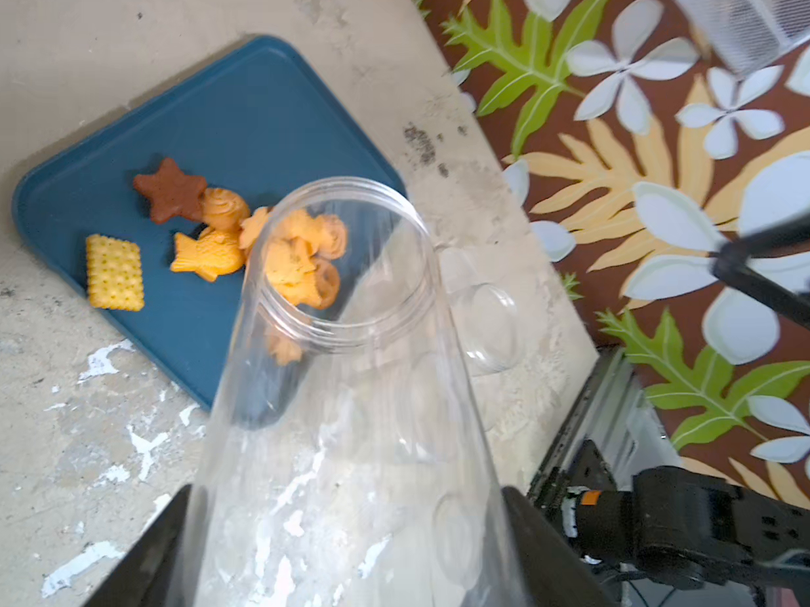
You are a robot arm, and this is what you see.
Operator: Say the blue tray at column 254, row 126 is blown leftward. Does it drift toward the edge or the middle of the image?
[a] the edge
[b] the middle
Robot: a
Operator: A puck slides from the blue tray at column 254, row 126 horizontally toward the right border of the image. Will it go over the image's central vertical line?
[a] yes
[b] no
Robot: a
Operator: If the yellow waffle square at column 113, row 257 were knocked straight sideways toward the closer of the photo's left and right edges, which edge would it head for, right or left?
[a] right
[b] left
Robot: b
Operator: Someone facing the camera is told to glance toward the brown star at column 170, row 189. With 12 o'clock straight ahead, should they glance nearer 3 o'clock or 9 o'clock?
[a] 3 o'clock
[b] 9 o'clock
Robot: a
